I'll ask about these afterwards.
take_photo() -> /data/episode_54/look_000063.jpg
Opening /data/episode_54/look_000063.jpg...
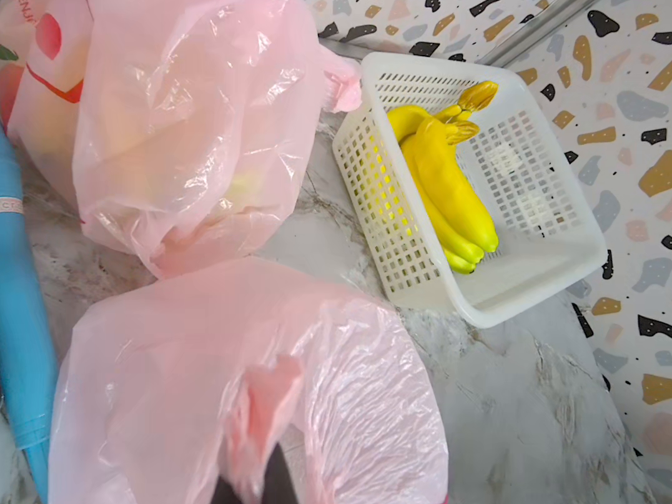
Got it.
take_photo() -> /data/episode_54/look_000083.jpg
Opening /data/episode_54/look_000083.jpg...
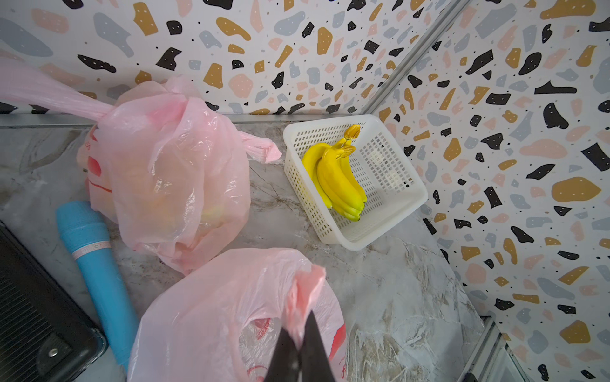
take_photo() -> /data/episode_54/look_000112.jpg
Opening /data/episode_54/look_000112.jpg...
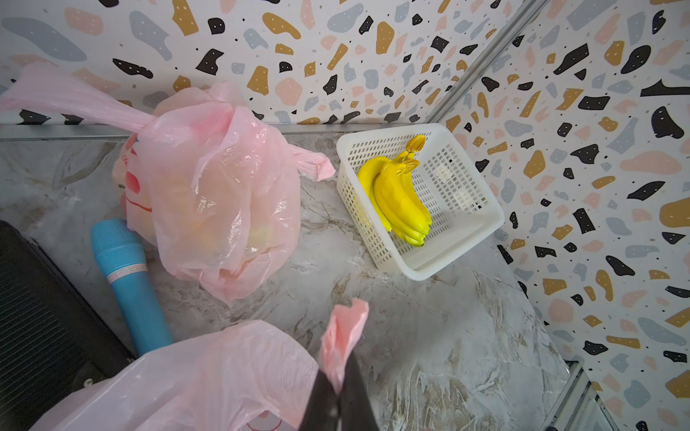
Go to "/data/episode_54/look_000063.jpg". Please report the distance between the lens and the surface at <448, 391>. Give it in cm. I'd say 49.6 cm.
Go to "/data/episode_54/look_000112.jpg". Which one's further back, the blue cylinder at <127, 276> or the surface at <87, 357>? The blue cylinder at <127, 276>, it's more distant.
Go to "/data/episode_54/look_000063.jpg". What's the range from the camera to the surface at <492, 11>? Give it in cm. Close to 68.4 cm.
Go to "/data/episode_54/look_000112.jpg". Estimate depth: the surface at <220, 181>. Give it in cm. It's about 24.2 cm away.
